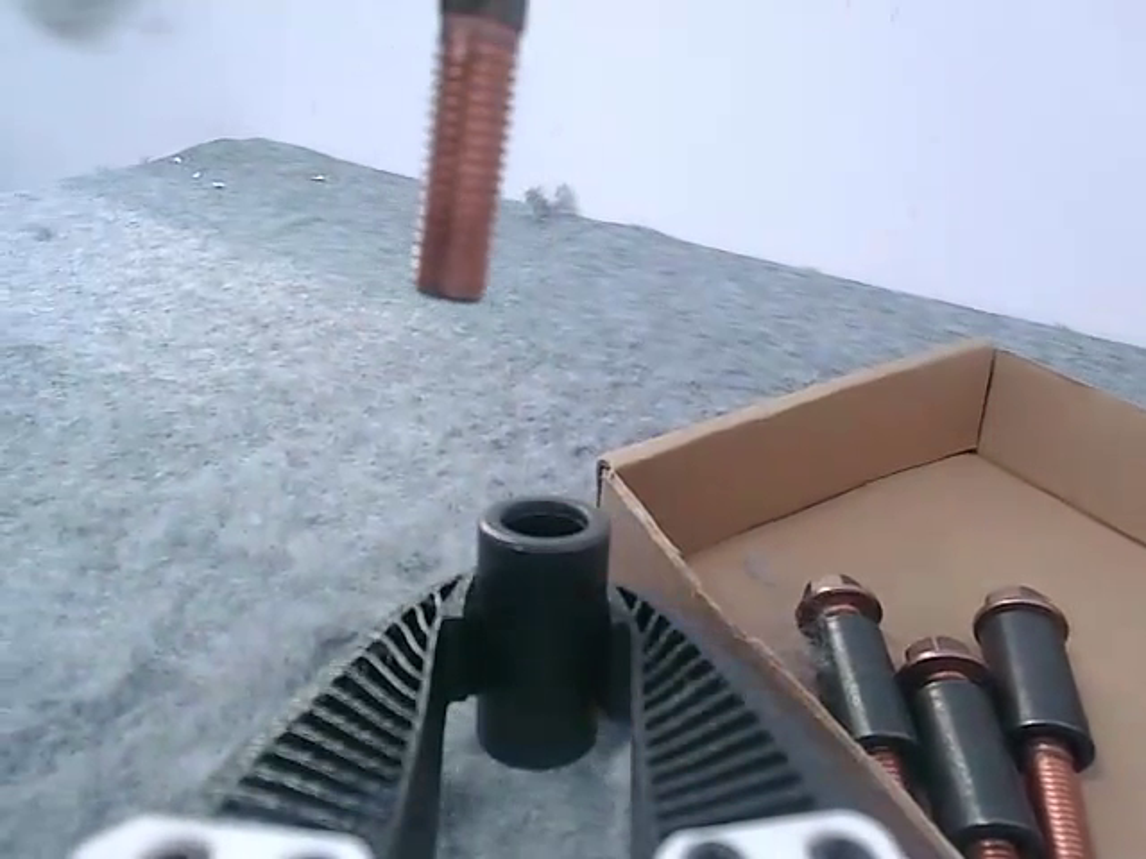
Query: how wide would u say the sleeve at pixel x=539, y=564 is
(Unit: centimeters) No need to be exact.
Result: 2 cm
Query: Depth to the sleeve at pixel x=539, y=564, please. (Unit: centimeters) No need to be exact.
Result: 12 cm
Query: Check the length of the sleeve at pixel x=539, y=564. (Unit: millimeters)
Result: 41 mm
